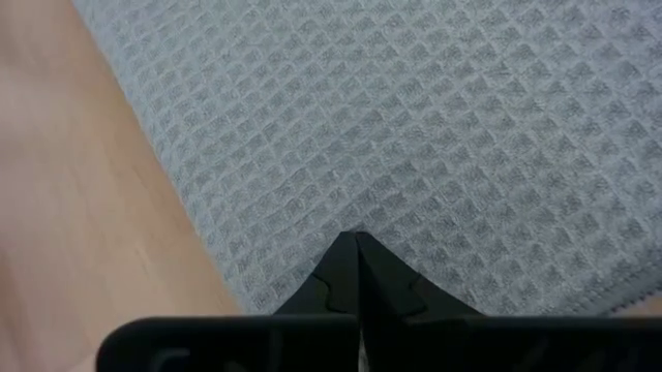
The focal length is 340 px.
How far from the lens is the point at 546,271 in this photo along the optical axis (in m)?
0.09

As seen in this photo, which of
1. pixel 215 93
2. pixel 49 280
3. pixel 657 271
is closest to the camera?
pixel 657 271

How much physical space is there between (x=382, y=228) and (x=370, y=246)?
14mm

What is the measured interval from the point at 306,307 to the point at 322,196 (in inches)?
2.14

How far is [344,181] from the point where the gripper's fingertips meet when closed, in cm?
2.2

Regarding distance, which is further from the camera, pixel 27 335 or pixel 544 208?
pixel 27 335

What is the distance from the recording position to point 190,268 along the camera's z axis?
0.418 feet

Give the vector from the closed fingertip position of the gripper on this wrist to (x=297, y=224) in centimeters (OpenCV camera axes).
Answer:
(-2.1, -0.6, 0.4)

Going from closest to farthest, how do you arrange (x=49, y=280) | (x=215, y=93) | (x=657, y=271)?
(x=657, y=271) → (x=215, y=93) → (x=49, y=280)

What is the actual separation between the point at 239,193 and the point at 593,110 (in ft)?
0.37

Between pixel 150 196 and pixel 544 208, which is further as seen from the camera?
pixel 150 196

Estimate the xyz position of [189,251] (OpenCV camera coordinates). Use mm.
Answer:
(-53, 24, 128)

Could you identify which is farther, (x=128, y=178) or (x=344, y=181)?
(x=128, y=178)

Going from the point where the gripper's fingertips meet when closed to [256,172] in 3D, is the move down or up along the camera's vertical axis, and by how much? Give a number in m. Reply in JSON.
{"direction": "up", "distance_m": 0.024}

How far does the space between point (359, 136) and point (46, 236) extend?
0.485 ft

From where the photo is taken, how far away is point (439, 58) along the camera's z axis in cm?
10.6

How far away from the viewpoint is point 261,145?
119mm

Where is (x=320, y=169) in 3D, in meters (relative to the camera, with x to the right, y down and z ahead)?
(-0.002, -0.006, 0.113)

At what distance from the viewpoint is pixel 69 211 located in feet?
0.48

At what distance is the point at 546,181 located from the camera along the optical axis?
0.10 m

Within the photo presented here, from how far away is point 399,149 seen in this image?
107mm

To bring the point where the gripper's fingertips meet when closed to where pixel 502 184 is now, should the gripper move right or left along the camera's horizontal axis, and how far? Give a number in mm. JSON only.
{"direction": "right", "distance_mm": 41}

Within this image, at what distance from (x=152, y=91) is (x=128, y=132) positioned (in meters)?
0.02

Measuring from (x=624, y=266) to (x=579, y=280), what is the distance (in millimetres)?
11

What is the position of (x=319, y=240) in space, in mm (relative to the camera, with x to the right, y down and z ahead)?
(-3, 17, 111)

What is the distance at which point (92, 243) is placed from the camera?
142 mm

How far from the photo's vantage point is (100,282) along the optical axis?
0.457ft
